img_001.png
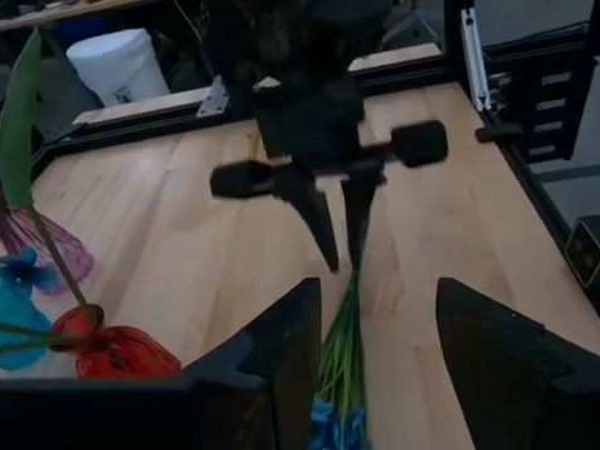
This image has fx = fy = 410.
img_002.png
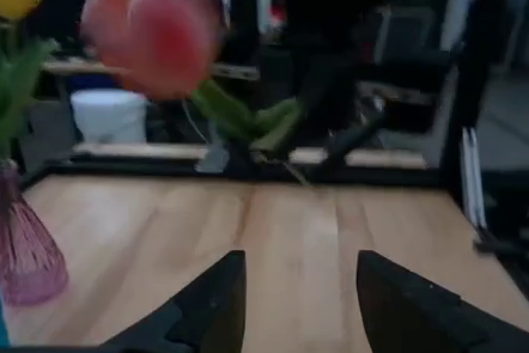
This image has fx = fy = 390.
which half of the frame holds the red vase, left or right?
left
